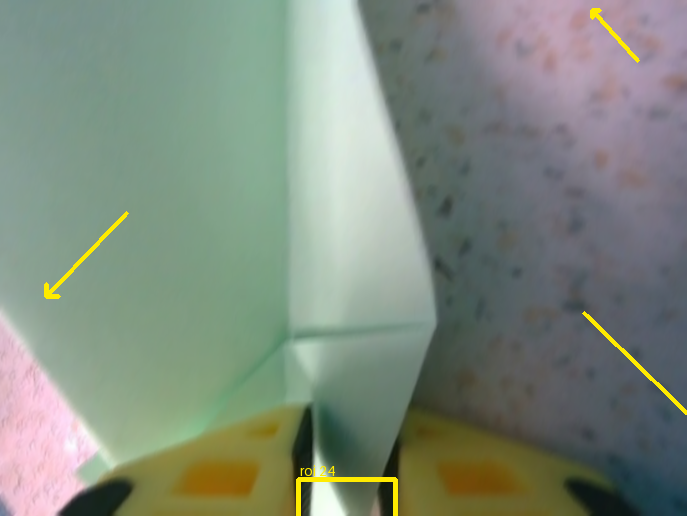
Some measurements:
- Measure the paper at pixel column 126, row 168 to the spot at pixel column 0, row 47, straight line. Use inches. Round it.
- 1 inch
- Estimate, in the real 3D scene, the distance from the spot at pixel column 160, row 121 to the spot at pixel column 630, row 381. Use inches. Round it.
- 3 inches
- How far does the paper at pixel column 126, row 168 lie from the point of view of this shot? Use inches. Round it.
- 4 inches
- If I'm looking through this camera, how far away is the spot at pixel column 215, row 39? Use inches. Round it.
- 3 inches
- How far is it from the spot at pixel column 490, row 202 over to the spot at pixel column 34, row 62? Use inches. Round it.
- 3 inches
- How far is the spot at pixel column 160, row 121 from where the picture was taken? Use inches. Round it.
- 4 inches
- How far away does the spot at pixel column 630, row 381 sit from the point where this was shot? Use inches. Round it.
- 3 inches
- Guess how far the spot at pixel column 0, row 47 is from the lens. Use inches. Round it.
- 3 inches
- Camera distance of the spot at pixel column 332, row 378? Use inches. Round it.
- 3 inches
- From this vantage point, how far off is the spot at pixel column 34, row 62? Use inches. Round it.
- 3 inches
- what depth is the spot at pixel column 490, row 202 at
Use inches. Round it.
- 3 inches
